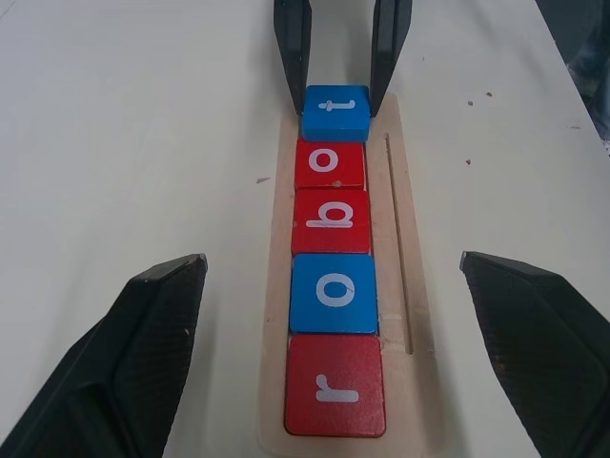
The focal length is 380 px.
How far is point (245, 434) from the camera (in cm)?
11.2
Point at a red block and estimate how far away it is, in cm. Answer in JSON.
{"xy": [335, 379], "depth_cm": 10.9}
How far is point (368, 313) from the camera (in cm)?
11.9
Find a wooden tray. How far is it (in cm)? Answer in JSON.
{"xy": [414, 415], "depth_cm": 10.8}
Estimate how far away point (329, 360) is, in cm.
11.2
